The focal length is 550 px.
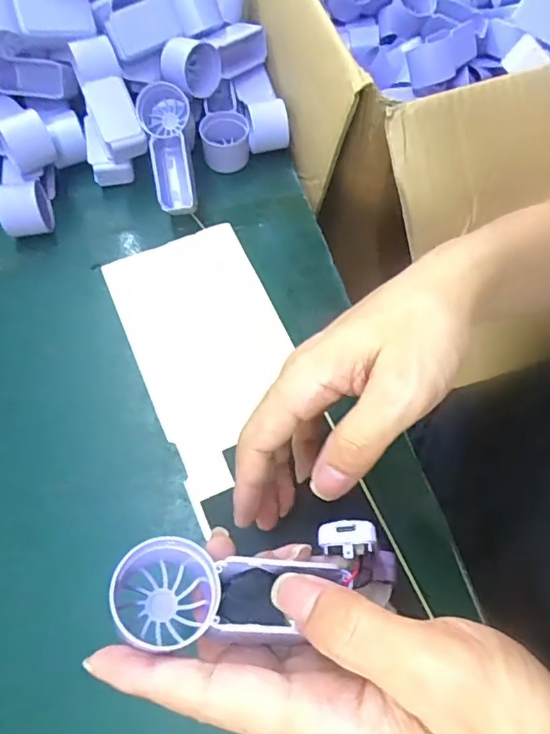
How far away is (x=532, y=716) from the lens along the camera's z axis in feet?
0.563

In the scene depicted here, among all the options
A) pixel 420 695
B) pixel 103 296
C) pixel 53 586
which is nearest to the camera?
pixel 420 695

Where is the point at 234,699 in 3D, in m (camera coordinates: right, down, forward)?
(-0.013, 0.110, 0.180)

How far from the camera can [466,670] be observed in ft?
0.554

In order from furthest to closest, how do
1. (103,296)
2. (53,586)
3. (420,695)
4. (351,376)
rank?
(103,296)
(53,586)
(351,376)
(420,695)

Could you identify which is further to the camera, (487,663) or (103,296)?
(103,296)

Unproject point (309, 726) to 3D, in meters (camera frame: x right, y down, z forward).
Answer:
(0.011, 0.116, 0.176)

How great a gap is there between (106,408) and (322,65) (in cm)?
28.9

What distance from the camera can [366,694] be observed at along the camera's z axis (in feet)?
0.599

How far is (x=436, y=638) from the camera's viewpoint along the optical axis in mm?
176

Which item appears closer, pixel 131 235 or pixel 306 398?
pixel 306 398

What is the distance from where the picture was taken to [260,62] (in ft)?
1.548

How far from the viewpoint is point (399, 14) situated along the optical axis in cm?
52.7

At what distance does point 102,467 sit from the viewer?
361mm

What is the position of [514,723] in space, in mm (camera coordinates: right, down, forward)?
(74, 111, 170)

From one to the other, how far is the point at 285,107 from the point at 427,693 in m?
0.427

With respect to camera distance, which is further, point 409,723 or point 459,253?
point 459,253

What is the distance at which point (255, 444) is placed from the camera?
0.862ft

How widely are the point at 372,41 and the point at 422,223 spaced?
1.072 feet

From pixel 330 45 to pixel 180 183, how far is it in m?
0.149

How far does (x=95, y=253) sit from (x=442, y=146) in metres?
0.268

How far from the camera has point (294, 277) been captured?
42.3cm

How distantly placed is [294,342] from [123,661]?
0.816 feet
